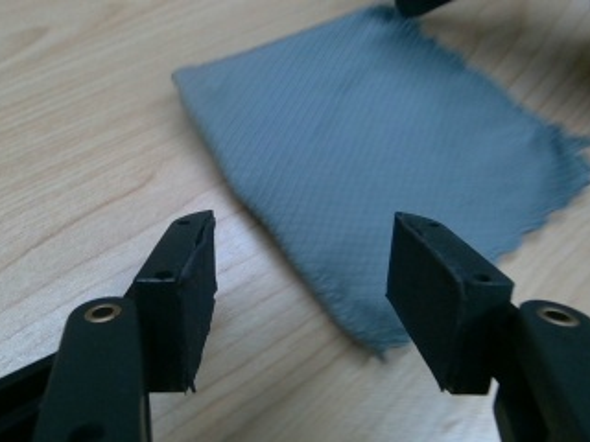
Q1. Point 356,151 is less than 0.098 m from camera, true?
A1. No.

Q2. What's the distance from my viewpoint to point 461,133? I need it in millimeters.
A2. 161 mm.

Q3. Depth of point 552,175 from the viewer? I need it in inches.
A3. 6.0 in.

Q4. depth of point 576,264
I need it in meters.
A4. 0.141 m.

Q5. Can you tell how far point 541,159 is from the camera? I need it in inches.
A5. 6.1 in.

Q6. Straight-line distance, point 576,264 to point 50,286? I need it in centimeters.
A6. 16.6 cm.

